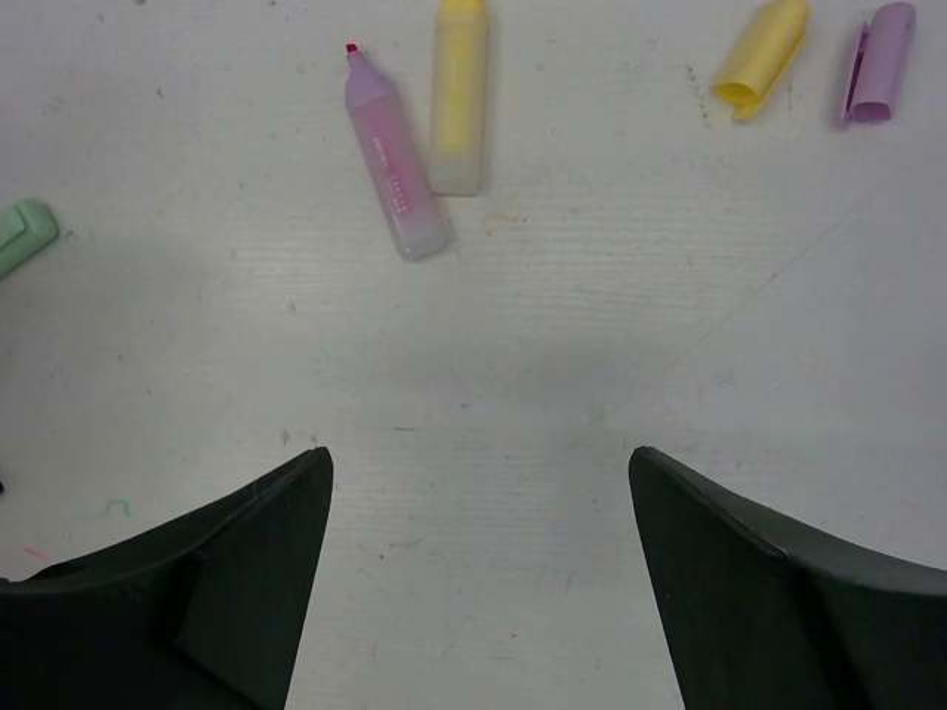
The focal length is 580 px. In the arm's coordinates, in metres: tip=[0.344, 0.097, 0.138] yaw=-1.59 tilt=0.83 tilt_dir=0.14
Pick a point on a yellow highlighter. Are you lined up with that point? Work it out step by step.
Yellow highlighter: at (459, 104)
Going straight down, the gripper lands at: (528, 385)
Offset right in the image ~ -0.030 m
Offset up in the image ~ 0.125 m
Image right, in the arm's axes = (cos(yaw), sin(yaw)) = (cos(-1.59), sin(-1.59)) = (-0.019, -1.000)
Image up, in the arm's axes = (-sin(yaw), cos(yaw)) = (1.000, -0.019)
Move = offset right * image right + offset up * image up = -0.030 * (-0.019, -1.000) + 0.125 * (1.000, -0.019) = (0.126, 0.028) m
New position = tip + move = (0.344, 0.097) + (0.126, 0.028) = (0.470, 0.125) m
Distance to move = sqrt(0.126**2 + 0.028**2) = 0.129 m
Lined up (within 0.02 m)? 0.129 >= 0.02, so no
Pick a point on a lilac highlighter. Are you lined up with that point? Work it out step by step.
Lilac highlighter: at (392, 170)
Going straight down, the gripper lands at: (528, 385)
Offset right in the image ~ -0.060 m
Offset up in the image ~ 0.097 m
Image right, in the arm's axes = (cos(yaw), sin(yaw)) = (cos(-1.59), sin(-1.59)) = (-0.019, -1.000)
Image up, in the arm's axes = (-sin(yaw), cos(yaw)) = (1.000, -0.019)
Move = offset right * image right + offset up * image up = -0.060 * (-0.019, -1.000) + 0.097 * (1.000, -0.019) = (0.098, 0.058) m
New position = tip + move = (0.344, 0.097) + (0.098, 0.058) = (0.442, 0.155) m
Distance to move = sqrt(0.098**2 + 0.058**2) = 0.114 m
Lined up (within 0.02 m)? 0.114 >= 0.02, so no
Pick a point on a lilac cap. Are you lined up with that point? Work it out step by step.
Lilac cap: at (876, 62)
Going straight down, the gripper lands at: (528, 385)
Offset right in the image ~ 0.137 m
Offset up in the image ~ 0.131 m
Image right, in the arm's axes = (cos(yaw), sin(yaw)) = (cos(-1.59), sin(-1.59)) = (-0.019, -1.000)
Image up, in the arm's axes = (-sin(yaw), cos(yaw)) = (1.000, -0.019)
Move = offset right * image right + offset up * image up = 0.137 * (-0.019, -1.000) + 0.131 * (1.000, -0.019) = (0.128, -0.139) m
New position = tip + move = (0.344, 0.097) + (0.128, -0.139) = (0.472, -0.042) m
Distance to move = sqrt(0.128**2 + (-0.139)**2) = 0.189 m
Lined up (within 0.02 m)? 0.189 >= 0.02, so no
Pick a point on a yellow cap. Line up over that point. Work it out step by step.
Yellow cap: at (762, 56)
Going straight down, the gripper lands at: (528, 385)
Offset right in the image ~ 0.094 m
Offset up in the image ~ 0.135 m
Image right, in the arm's axes = (cos(yaw), sin(yaw)) = (cos(-1.59), sin(-1.59)) = (-0.019, -1.000)
Image up, in the arm's axes = (-sin(yaw), cos(yaw)) = (1.000, -0.019)
Move = offset right * image right + offset up * image up = 0.094 * (-0.019, -1.000) + 0.135 * (1.000, -0.019) = (0.133, -0.097) m
New position = tip + move = (0.344, 0.097) + (0.133, -0.097) = (0.477, 0.000) m
Distance to move = sqrt(0.133**2 + (-0.097)**2) = 0.165 m
Lined up already (within 0.02 m)? 0.165 >= 0.02, so no
